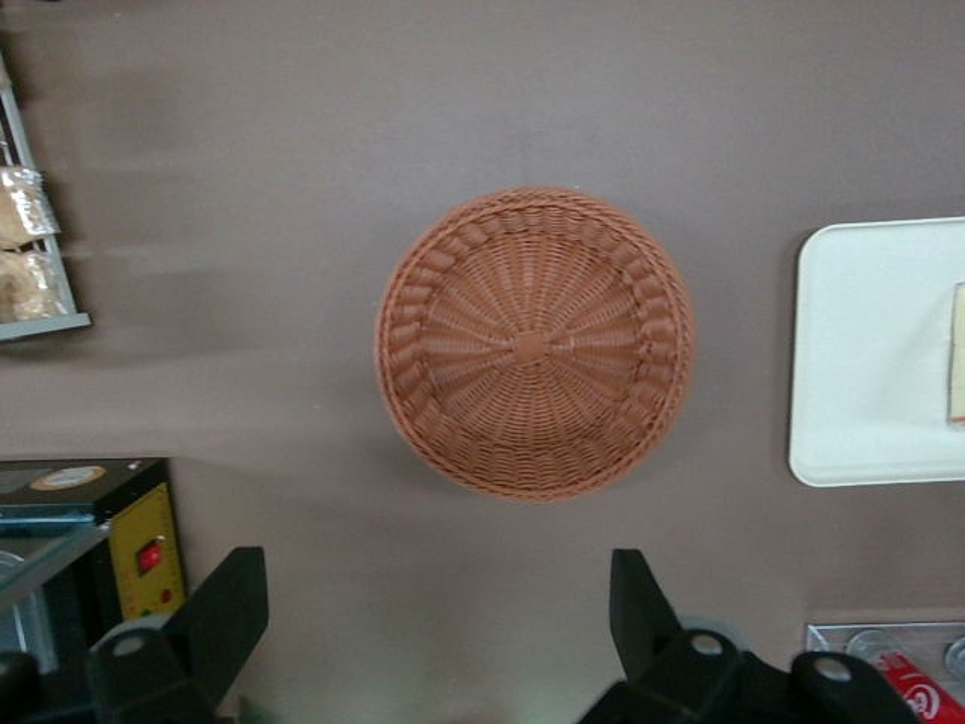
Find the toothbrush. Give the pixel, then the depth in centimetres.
Not in view.

